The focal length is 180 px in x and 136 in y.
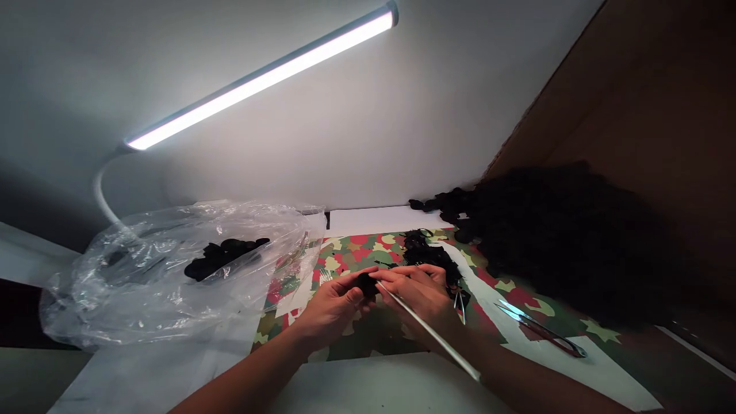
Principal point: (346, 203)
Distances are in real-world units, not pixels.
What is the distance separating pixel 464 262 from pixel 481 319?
0.13m

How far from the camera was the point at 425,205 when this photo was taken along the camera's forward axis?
0.56 metres

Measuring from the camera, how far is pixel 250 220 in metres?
0.45

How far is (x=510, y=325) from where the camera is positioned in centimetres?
28.5

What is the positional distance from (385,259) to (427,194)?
31.0 centimetres

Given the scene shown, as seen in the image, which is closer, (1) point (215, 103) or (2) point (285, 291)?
(1) point (215, 103)

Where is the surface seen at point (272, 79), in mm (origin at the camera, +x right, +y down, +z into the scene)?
(-87, -194, 212)

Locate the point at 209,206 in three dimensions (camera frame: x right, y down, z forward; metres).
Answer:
(-0.302, 0.009, 0.397)

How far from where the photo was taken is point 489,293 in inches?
13.03

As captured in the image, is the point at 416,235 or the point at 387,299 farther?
the point at 416,235

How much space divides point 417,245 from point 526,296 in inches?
8.20

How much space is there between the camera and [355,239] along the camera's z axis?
1.522 ft

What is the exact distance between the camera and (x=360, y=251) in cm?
43.1

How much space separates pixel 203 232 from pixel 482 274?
2.051 ft

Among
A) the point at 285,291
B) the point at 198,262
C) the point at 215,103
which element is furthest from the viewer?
the point at 198,262

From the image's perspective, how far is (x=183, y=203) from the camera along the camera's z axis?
0.51m

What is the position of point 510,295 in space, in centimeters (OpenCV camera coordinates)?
(30.0, 22.4, 32.7)

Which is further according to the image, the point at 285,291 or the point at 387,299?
the point at 285,291

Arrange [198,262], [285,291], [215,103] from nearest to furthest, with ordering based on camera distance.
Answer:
[215,103]
[285,291]
[198,262]

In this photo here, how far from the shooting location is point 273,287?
0.36 meters

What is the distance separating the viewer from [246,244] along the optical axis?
1.427 feet

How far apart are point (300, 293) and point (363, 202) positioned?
1.176 feet

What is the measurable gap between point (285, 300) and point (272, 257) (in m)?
0.11
